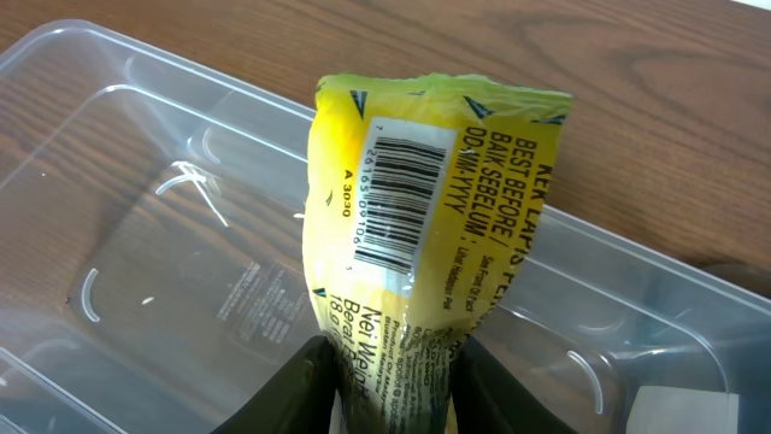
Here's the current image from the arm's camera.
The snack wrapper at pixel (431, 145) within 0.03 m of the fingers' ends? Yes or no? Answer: No.
